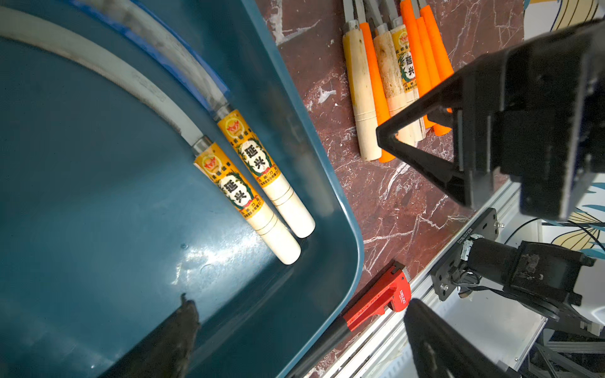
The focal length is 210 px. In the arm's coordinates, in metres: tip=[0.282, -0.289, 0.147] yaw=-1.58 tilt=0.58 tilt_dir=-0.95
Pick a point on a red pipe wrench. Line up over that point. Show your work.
Red pipe wrench: at (376, 300)
Going straight down, the gripper lands at: (242, 227)
Gap right in the picture ≈ 0.179 m
Gap up in the picture ≈ -0.126 m
Picture right, in the arm's axes = (cos(yaw), sin(yaw)) = (cos(-1.58), sin(-1.58)) = (-0.009, -1.000)
Picture up, in the arm's axes = (-sin(yaw), cos(yaw)) = (1.000, -0.009)
Move = gap right × picture right + gap up × picture up = 0.179 × (-0.009, -1.000) + (-0.126) × (1.000, -0.009) = (-0.128, -0.178) m
New position = tip + move = (0.282, -0.289) + (-0.128, -0.178) = (0.154, -0.467) m
Length of the move = √((-0.128)² + (-0.178)²) = 0.219 m
Lined up before the move (within 0.02 m)? 0.219 ≥ 0.02, so no
